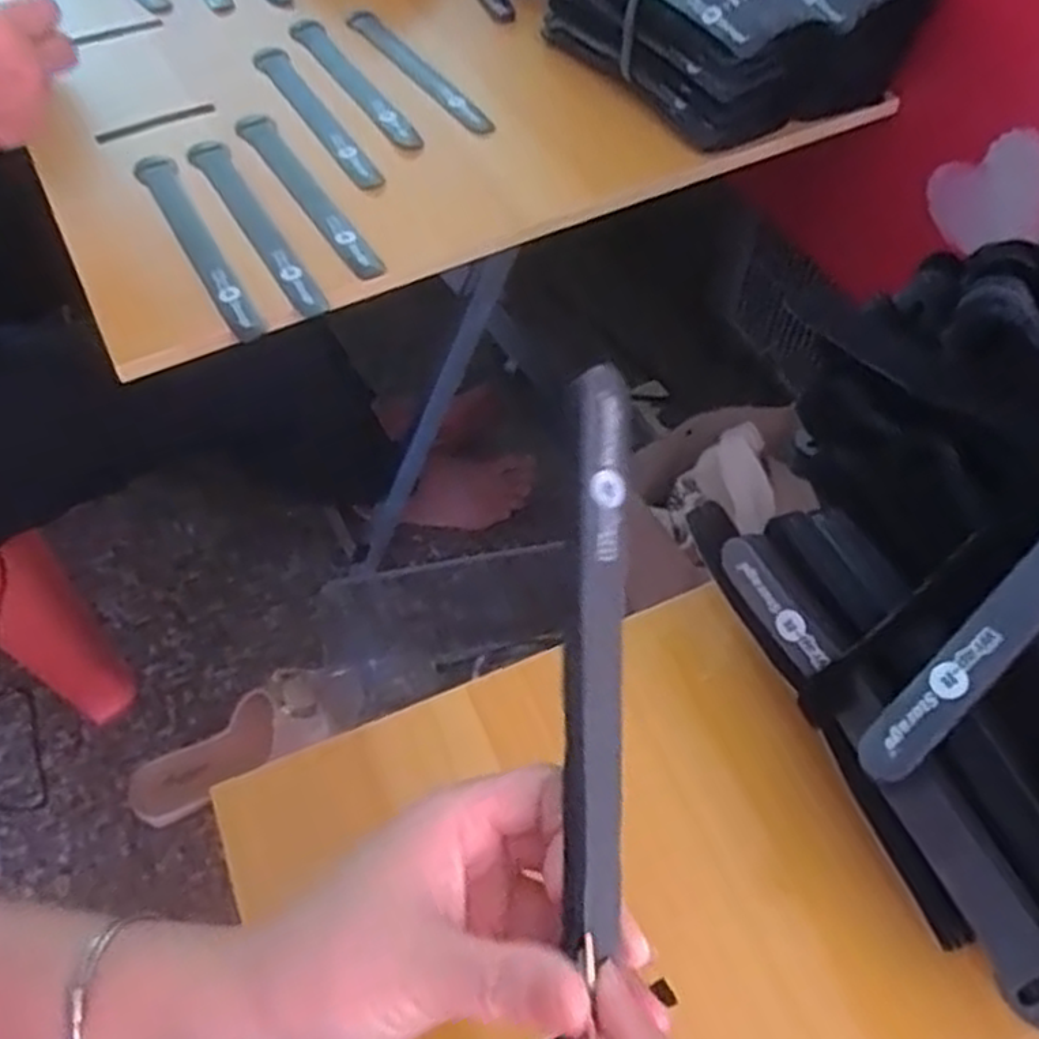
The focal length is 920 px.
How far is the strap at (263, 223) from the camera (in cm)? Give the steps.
Edge pixels: (201, 144), (322, 313)
True size ≈ 13.5 cm
Size in the image = √((322 − 201)² + (313 − 144)²) = 208 px
Distance = focal length × true size / size in the image = 920 × 13.5 / 208 = 59.7 cm
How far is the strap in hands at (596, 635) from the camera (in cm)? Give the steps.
Edge pixels: (600, 363), (588, 981)
True size ≈ 19.8 cm
Size in the image = √((600 − 588)² + (981 − 363)²) = 618 px
Distance = focal length × true size / size in the image = 920 × 19.8 / 618 = 29.5 cm
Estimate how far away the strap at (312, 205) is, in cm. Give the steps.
Edge pixels: (248, 118), (377, 276)
True size ≈ 13.6 cm
Size in the image = √((377 − 248)² + (276 − 118)²) = 204 px
Distance = focal length × true size / size in the image = 920 × 13.6 / 204 = 61.3 cm
